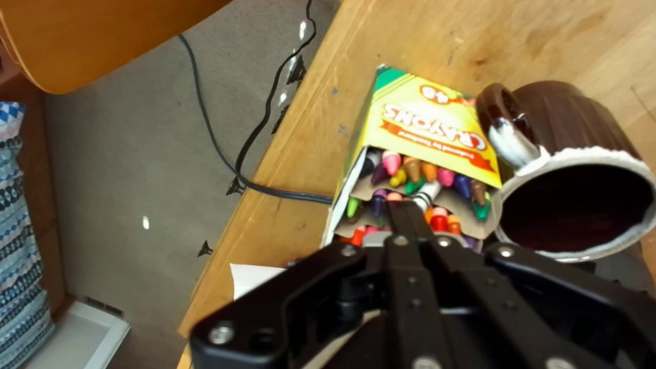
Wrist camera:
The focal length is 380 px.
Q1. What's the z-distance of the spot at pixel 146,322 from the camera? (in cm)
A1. 275.3 cm.

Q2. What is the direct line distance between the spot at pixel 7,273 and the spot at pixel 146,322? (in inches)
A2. 54.0 in.

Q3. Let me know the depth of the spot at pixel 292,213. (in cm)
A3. 36.3 cm.

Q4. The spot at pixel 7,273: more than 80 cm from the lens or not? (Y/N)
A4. Y.

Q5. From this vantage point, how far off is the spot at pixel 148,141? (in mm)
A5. 1448 mm.

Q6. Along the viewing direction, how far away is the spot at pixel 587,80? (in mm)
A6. 226 mm.

